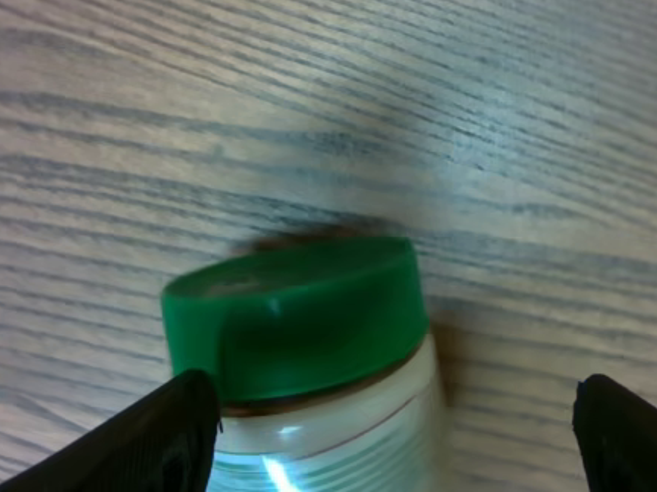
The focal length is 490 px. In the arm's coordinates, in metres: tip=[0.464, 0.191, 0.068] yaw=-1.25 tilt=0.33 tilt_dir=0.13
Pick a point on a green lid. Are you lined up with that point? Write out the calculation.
Green lid: at (292, 319)
Going straight down, the gripper lands at: (392, 338)
Offset right in the picture ≈ -0.024 m
Offset up in the picture ≈ 0.009 m
Picture right, in the arm's axes = (cos(yaw), sin(yaw)) = (cos(-1.25), sin(-1.25)) = (0.315, -0.949)
Picture up, in the arm's axes = (-sin(yaw), cos(yaw)) = (0.949, 0.315)
Move = offset right · picture right + offset up · picture up = -0.024 · (0.315, -0.949) + 0.009 · (0.949, 0.315) = (0.001, 0.026) m
New position = tip + move = (0.464, 0.191) + (0.001, 0.026) = (0.465, 0.217) m
Length of the move = √(0.001² + 0.026²) = 0.026 m
Lined up (within 0.02 m)? 0.026 ≥ 0.02, so no
